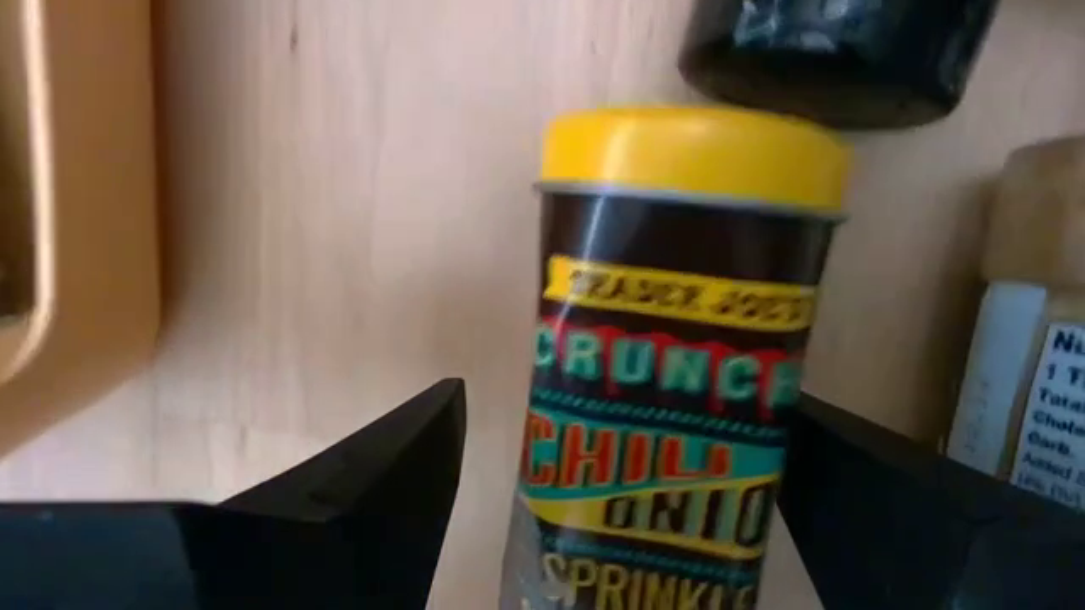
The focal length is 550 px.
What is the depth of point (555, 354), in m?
0.079
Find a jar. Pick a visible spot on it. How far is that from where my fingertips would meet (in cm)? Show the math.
Where the fingertips would meet: at (598, 407), depth ≈ 11.0 cm
Jar: at (628, 492), depth ≈ 7.7 cm
Ahead = object depth - fingertip depth = 7.7 - 11.0 = -3.3 cm
Right of the fingertips ≈ 0.1 cm
Down from the fingertips ≈ 0.6 cm
Distance = √(ahead² + right² + down²) = √((-3.3)² + 0.1² + 0.6²) = 3.4 cm
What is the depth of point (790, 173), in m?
0.073
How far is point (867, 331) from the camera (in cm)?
12.6
